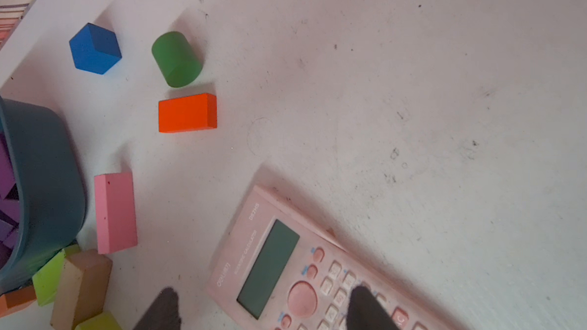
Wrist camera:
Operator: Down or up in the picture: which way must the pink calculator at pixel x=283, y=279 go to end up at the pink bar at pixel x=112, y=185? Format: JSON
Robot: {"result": "up"}
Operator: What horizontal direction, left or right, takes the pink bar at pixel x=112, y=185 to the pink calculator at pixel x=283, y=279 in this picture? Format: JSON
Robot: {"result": "right"}
